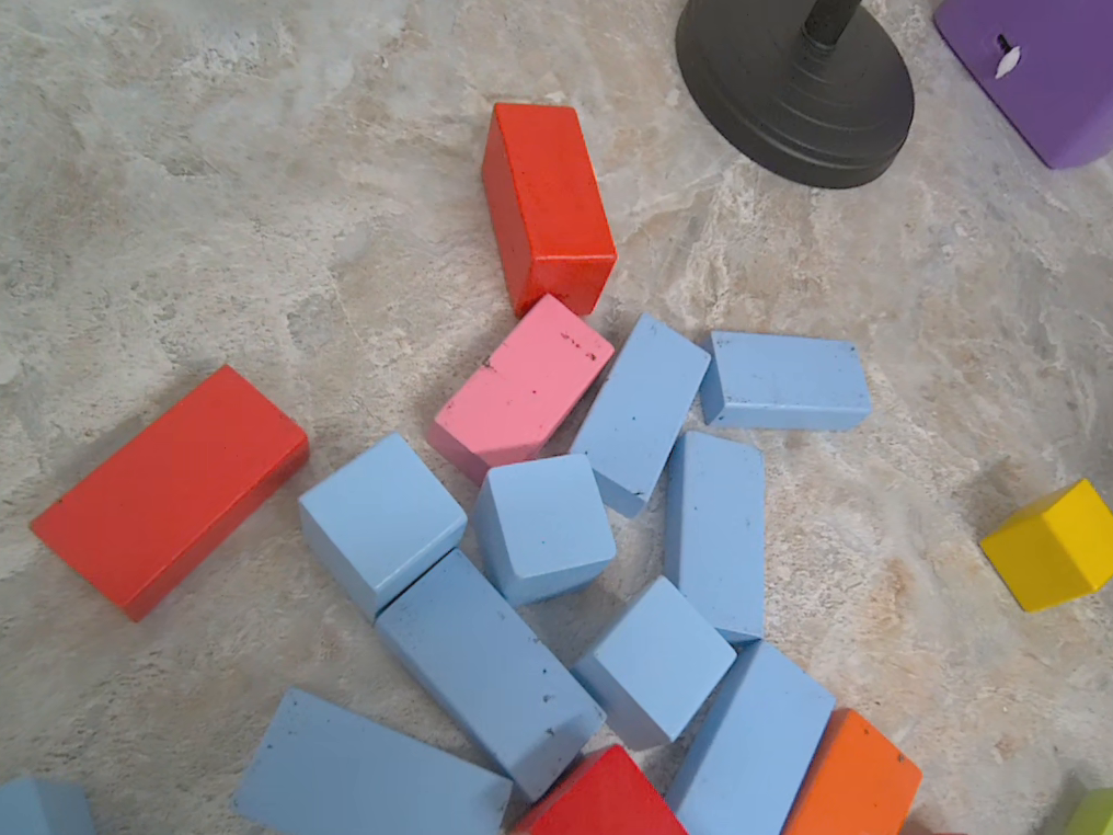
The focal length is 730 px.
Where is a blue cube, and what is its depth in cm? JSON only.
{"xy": [382, 521], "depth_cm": 17.7}
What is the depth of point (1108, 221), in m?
0.36
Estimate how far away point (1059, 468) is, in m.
0.29
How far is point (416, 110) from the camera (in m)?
0.26
